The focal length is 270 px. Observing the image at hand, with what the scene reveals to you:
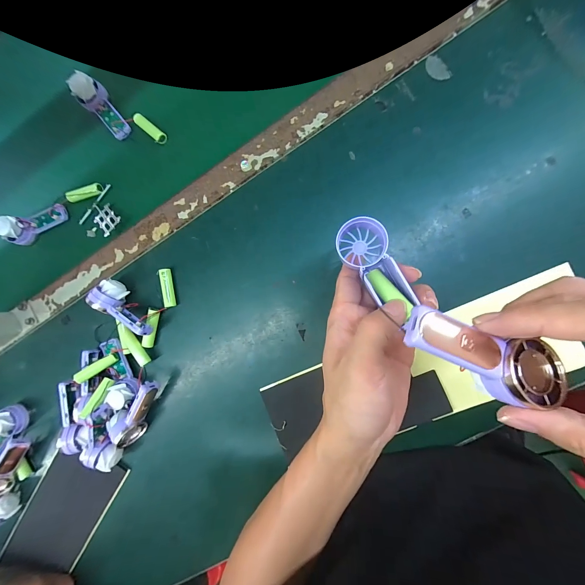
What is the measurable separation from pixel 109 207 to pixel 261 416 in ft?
1.156

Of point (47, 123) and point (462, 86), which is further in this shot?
point (47, 123)

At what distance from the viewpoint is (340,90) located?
0.323 metres

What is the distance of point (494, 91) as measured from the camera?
0.303 m

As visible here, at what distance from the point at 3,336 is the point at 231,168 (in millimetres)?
420

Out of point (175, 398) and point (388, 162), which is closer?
point (388, 162)

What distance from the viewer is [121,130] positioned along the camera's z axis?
1.205 feet

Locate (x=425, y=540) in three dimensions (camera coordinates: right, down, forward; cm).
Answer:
(11.2, 20.8, 22.6)

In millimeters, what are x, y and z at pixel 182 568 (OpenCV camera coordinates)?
(-143, 360, 352)

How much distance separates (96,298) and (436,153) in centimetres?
44.6

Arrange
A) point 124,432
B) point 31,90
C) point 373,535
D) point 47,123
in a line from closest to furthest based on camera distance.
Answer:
point 373,535, point 124,432, point 47,123, point 31,90

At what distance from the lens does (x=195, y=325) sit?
36.0cm

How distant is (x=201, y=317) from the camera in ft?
1.176

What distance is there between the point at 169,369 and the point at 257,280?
0.181m

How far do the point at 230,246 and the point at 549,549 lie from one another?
395 mm

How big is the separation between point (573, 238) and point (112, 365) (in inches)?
22.55

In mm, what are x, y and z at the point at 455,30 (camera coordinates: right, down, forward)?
(187, -301, 310)

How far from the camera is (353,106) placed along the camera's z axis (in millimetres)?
327

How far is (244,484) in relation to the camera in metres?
0.337

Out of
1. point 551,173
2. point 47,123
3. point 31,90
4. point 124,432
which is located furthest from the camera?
point 31,90

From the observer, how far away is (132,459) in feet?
1.259

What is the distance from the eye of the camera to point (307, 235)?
33.2cm

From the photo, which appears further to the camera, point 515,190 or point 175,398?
point 175,398
